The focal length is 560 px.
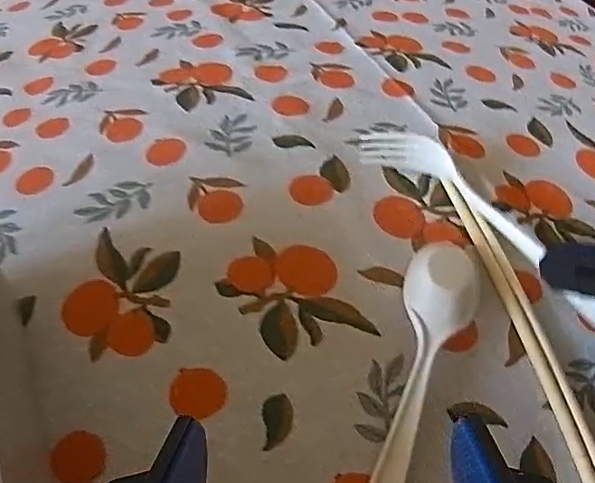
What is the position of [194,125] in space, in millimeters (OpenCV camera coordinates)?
(-56, -63, 293)

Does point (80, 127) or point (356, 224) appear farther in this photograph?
point (80, 127)

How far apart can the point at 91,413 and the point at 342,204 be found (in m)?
0.14

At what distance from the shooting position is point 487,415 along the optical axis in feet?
0.61

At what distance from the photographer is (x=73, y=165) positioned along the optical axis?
0.27 m

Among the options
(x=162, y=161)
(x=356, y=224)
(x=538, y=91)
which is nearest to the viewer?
(x=356, y=224)

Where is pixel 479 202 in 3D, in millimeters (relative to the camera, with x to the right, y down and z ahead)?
(85, -19, 252)

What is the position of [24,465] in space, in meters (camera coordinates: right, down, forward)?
(-0.078, 0.061, 0.135)

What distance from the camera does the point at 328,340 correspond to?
206 millimetres

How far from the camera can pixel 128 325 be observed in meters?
0.21

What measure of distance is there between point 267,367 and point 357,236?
0.07m

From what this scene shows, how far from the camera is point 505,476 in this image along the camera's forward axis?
8.9cm

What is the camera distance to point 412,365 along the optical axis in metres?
0.20

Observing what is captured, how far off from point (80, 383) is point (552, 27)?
0.45 metres

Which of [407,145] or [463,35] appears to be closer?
[407,145]

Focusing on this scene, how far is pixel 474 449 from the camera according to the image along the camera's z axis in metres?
0.10

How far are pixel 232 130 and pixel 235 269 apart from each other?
0.10 meters

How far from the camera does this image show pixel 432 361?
0.20m

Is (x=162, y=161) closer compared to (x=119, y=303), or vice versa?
(x=119, y=303)

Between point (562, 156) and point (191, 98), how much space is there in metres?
0.22

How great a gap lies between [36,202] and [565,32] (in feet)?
1.40

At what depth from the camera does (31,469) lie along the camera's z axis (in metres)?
0.14

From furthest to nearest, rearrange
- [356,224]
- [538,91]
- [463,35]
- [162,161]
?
[463,35] > [538,91] > [162,161] > [356,224]
